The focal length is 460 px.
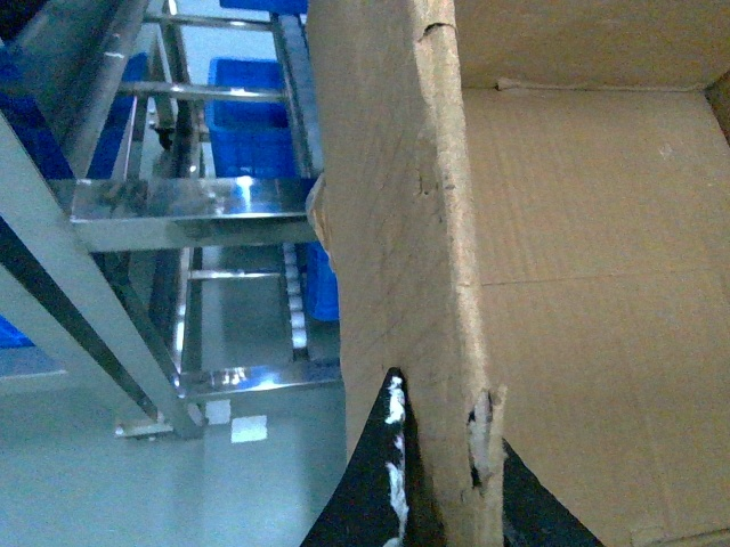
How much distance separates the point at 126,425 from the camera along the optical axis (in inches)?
28.81

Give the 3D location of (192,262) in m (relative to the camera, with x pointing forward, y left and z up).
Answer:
(0.891, 0.356, 0.043)

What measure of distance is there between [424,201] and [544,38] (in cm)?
26.7

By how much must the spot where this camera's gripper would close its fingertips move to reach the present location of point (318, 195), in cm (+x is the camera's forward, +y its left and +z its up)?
(14.2, 3.9, 7.0)

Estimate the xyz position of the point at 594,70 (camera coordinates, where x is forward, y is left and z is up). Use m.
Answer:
(0.323, -0.154, 0.152)

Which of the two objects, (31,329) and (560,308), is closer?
(560,308)

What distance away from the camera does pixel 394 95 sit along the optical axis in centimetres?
9.7

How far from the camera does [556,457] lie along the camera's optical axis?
10.00 inches

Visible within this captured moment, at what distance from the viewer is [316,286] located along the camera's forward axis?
0.735 m

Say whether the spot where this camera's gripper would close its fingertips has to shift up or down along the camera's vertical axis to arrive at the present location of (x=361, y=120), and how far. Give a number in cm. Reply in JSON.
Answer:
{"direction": "up", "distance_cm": 7.0}

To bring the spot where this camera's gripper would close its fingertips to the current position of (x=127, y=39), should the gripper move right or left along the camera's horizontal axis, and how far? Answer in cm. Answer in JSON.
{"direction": "left", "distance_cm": 30.2}

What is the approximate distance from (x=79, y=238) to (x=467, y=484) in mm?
345

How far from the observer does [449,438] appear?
7.3cm

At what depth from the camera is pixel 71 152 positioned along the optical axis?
364 millimetres

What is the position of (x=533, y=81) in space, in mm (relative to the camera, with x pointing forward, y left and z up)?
(328, -112, 146)

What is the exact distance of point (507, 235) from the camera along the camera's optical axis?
292 mm

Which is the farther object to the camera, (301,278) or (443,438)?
(301,278)

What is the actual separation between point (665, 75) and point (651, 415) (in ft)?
0.817

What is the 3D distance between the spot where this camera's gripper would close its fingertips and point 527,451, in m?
0.183

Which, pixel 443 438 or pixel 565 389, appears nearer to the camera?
pixel 443 438

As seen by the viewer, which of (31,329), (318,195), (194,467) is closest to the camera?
(318,195)

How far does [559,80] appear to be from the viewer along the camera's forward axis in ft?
1.082

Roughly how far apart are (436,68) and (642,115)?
1.115ft

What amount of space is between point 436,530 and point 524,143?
0.961 feet

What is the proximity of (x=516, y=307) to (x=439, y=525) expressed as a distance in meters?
0.214

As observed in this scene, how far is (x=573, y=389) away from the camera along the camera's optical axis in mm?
269

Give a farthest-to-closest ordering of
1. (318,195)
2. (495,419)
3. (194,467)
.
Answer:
(194,467) → (318,195) → (495,419)
